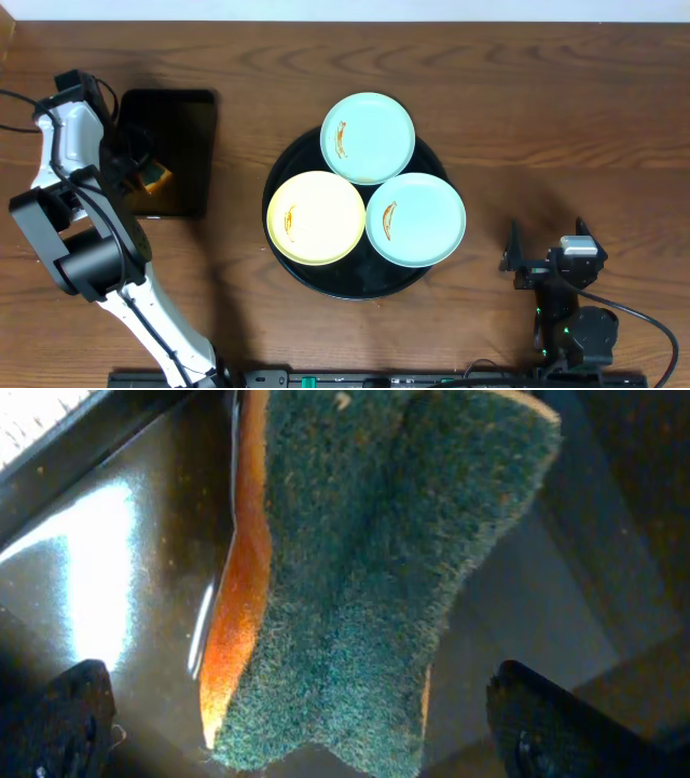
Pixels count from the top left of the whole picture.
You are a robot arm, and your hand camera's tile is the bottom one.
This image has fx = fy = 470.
| the green-and-orange sponge near (x=376, y=554) horizontal side vs hand | right |
| the green-and-orange sponge near (x=376, y=554) vertical offset from gripper line, end-effector frame (millimeters; count down as positive) | -28 |
